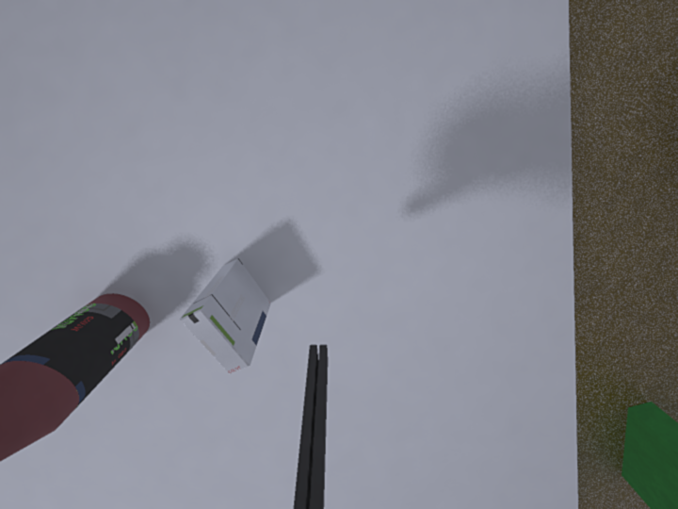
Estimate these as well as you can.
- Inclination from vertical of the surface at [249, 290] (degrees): 0
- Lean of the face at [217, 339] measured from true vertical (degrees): 89
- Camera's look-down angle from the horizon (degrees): 67
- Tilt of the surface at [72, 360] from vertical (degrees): 0
